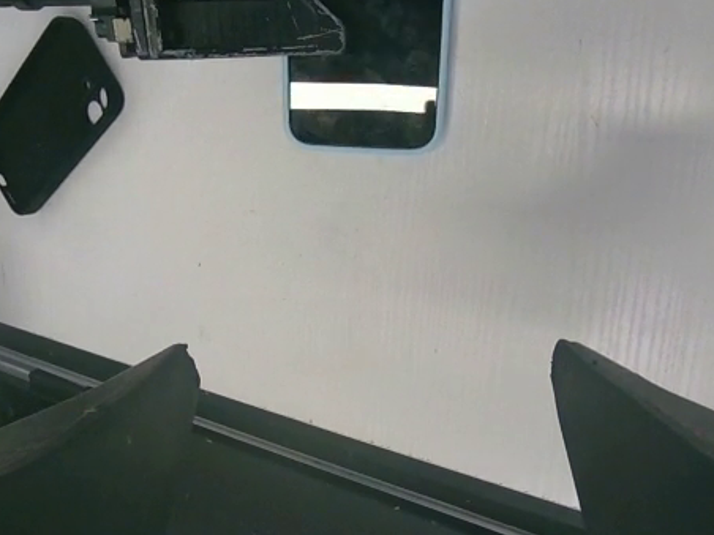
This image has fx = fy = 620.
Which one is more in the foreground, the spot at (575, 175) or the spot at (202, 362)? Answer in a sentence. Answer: Pretty sure it's the spot at (575, 175).
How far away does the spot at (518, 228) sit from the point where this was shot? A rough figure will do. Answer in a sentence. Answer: I'd estimate 12 inches.
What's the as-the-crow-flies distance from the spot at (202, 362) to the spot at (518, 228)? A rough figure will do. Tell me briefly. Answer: Approximately 10 inches.
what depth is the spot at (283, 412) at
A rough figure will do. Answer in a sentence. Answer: I'd estimate 16 inches.
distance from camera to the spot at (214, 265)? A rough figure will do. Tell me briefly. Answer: Around 16 inches.
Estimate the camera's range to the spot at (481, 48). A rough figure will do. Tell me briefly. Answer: Roughly 11 inches.
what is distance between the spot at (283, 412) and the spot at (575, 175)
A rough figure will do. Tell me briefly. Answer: approx 9 inches
